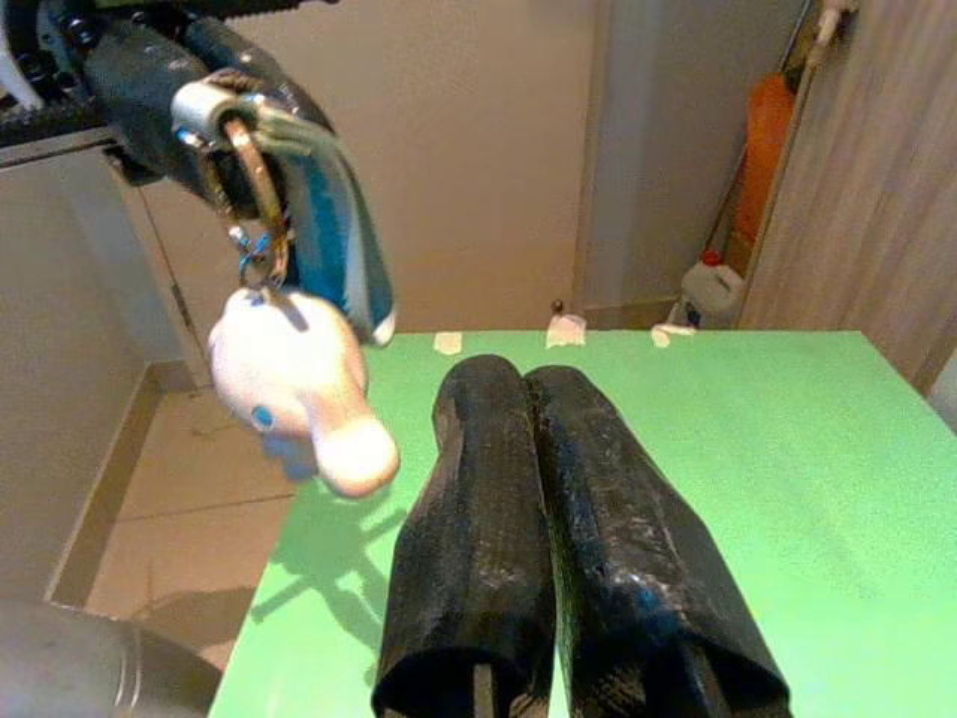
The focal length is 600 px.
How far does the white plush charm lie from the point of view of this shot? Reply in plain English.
That's 12 centimeters.
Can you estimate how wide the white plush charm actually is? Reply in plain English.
Roughly 3 centimeters.
